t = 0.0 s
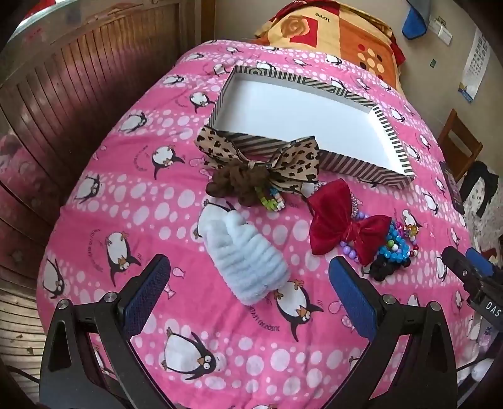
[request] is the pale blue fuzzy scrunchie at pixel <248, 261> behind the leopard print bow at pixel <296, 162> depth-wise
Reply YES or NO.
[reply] NO
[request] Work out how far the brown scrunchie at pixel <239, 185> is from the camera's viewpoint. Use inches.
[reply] 7.2 in
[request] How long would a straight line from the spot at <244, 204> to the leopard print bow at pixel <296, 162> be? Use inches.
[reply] 2.8 in
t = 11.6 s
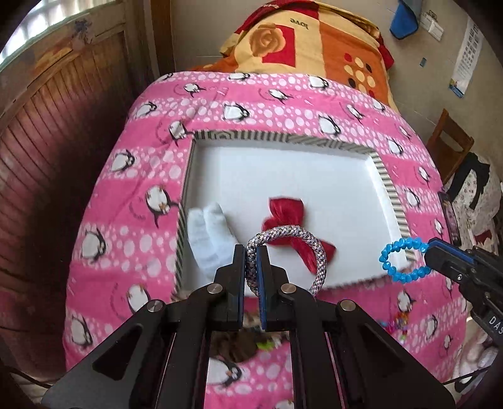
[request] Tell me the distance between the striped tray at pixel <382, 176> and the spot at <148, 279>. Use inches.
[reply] 15.8 in
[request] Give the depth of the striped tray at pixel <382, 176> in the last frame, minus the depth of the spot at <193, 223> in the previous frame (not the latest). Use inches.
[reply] 3.7 in
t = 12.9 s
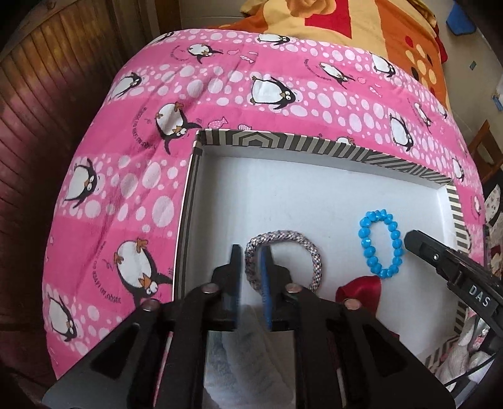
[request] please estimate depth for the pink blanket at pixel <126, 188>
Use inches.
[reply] 5.7 in
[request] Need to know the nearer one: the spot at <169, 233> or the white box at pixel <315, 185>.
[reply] The spot at <169, 233>
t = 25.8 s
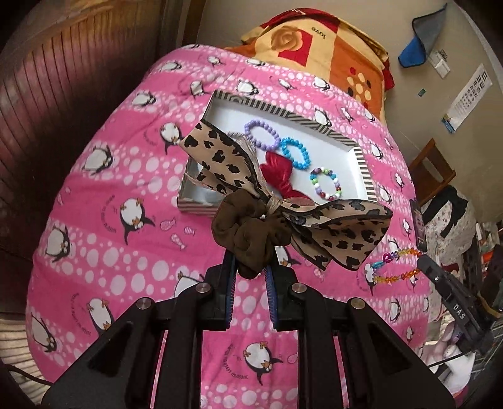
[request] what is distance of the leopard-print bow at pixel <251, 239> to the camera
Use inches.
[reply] 3.7 in
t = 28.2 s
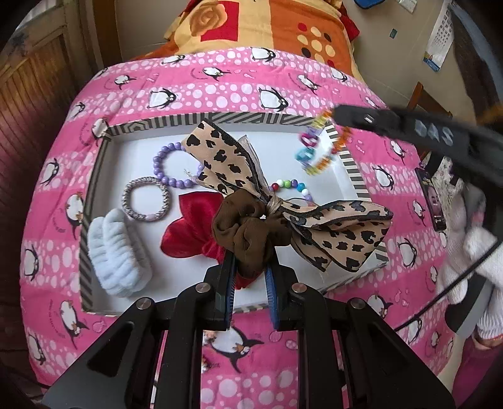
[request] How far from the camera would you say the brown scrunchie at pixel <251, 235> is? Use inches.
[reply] 3.8 in
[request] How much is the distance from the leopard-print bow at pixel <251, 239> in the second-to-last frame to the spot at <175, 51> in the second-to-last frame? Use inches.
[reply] 21.8 in
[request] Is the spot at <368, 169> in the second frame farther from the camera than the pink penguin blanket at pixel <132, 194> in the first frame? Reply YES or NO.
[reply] YES
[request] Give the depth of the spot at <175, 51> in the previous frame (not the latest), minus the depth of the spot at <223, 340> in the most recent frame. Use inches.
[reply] 8.5 in
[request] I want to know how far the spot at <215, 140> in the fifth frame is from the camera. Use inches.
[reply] 4.5 in
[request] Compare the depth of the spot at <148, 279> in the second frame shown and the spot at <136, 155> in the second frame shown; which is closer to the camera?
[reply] The spot at <148, 279> in the second frame shown
